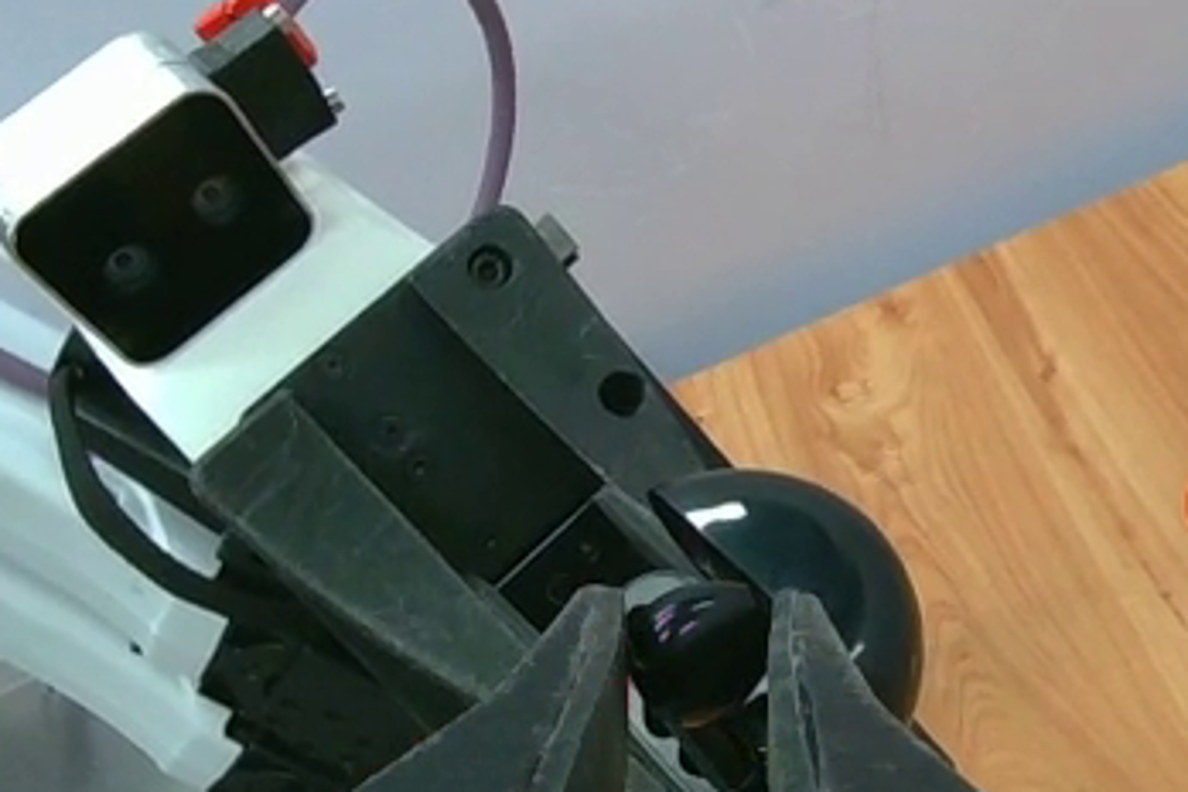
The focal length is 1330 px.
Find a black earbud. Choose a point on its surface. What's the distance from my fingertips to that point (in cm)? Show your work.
Where the fingertips would meet: at (700, 627), depth: about 14.9 cm
Black earbud: at (698, 636), depth: about 14.3 cm
Ahead = object depth - fingertip depth = 14.3 - 14.9 = -0.6 cm
Right of the fingertips: about 0.0 cm
Down from the fingertips: about 0.0 cm
Distance = sqrt(ahead^2 + right^2 + down^2) = sqrt((-0.6)^2 + 0.0^2 + 0.0^2) = 0.6 cm
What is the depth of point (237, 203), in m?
0.226
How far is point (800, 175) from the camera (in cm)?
70.7
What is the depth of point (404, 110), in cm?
64.7
